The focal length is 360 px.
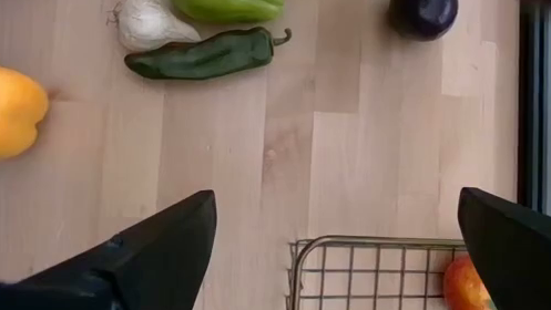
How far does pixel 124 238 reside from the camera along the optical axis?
0.078 meters

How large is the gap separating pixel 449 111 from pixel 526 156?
10.5cm

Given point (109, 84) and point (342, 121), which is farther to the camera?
point (342, 121)

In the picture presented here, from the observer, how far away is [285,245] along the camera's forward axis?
13.72 inches

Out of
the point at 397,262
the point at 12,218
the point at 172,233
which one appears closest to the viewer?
the point at 172,233

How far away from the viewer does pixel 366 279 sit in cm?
35.9

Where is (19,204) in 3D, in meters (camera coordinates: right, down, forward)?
(-0.214, 0.041, 0.317)

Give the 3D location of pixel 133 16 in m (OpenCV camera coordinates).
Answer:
(-0.113, -0.112, 0.296)

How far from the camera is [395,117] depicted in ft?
1.217

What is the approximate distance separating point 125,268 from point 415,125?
358 millimetres

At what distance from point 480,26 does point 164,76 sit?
345mm

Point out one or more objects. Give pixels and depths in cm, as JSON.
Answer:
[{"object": "small round dark-purple fruit", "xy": [424, 3], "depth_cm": 33.0}]

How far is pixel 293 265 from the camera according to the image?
34.9 cm

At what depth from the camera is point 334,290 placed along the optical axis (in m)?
0.354

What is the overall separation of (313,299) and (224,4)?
283mm

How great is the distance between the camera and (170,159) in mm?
336

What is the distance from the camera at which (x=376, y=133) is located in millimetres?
367

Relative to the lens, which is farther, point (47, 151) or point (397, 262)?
point (397, 262)
